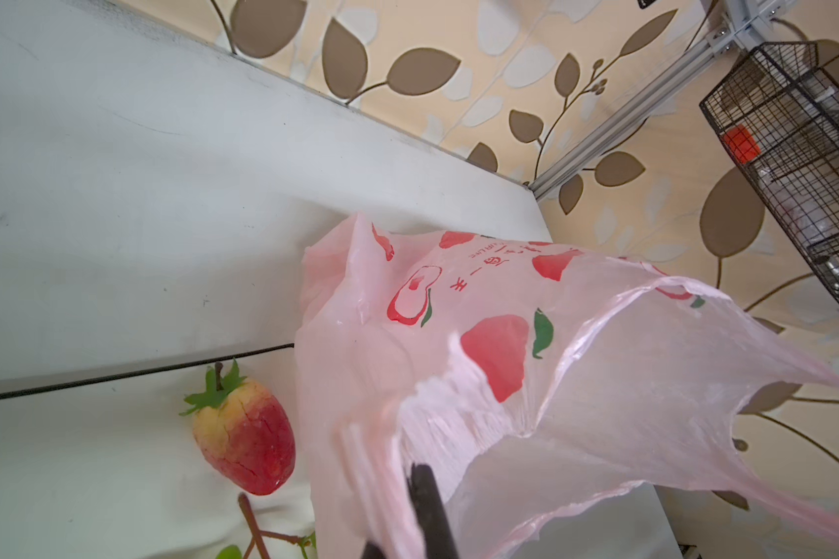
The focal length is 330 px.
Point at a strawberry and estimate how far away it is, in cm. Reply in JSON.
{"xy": [247, 436], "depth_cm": 20.5}
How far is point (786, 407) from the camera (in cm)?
49.7
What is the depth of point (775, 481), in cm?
50.2
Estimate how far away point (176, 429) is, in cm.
22.5
